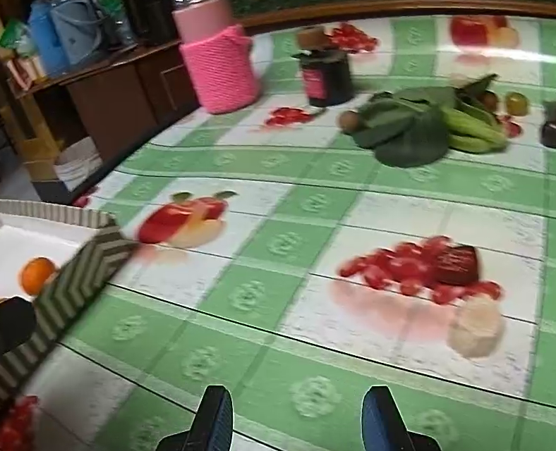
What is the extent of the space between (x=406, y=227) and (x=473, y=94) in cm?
18.7

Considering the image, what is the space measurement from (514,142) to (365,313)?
0.23 m

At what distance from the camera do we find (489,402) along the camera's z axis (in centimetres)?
16.9

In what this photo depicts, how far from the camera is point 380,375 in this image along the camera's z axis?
19.7cm

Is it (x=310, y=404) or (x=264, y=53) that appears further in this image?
(x=264, y=53)

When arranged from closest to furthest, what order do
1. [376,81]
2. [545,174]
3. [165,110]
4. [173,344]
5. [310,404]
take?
[310,404] → [173,344] → [545,174] → [376,81] → [165,110]

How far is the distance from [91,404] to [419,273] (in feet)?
0.68

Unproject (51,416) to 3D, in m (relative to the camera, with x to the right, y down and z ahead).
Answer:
(-0.138, 0.109, 0.218)

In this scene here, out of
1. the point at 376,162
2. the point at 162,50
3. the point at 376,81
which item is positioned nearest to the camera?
the point at 376,162

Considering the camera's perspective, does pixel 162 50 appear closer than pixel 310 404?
No

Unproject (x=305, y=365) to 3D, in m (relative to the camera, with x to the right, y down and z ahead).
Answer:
(0.014, 0.071, 0.212)

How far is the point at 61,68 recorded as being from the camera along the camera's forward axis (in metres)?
1.58

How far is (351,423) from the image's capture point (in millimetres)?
179

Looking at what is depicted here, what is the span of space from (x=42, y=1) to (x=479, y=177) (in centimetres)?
186.1

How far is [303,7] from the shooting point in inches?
48.93

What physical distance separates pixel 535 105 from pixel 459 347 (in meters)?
0.34

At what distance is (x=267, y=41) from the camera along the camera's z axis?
646mm

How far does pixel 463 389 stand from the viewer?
0.18 metres

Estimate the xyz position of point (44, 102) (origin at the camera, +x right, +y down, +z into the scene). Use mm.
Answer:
(-1141, -643, 1874)

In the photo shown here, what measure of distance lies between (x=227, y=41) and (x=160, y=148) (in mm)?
150

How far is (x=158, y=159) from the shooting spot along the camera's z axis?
1.574 ft

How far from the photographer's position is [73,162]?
187.3 cm

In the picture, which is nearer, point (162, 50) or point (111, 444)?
point (111, 444)
